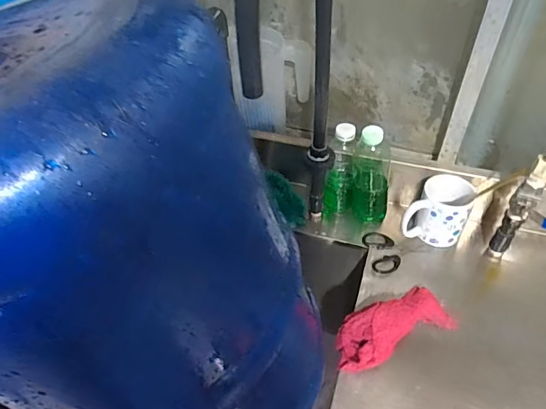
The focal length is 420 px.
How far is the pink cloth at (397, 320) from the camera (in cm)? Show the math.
Opposite edges: (338, 365), (447, 312)
Real span ≈ 17.7 cm
Apparent span = √((447 − 338)² + (365 − 312)²) = 121 px
Depth = focal length × real span / apparent span = 420 × 17.7 / 121 = 61.4 cm
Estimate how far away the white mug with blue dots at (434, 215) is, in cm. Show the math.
Opposite edges: (456, 175), (423, 242)
Real span ≈ 12.6 cm
Apparent span = √((456 − 423)² + (242 − 175)²) = 75 px
Depth = focal length × real span / apparent span = 420 × 12.6 / 75 = 70.6 cm
